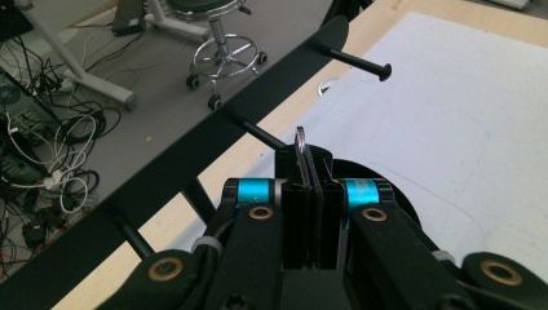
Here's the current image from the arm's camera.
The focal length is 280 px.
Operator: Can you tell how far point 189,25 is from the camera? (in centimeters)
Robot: That's 167.1cm.
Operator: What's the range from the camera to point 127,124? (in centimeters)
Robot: 133.0cm from the camera.
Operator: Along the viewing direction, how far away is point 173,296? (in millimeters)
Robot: 50mm or so.
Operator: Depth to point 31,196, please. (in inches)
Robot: 44.3in or so.
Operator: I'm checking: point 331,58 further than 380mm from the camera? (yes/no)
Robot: No.
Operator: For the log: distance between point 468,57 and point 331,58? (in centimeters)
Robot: Looks like 36.3cm.
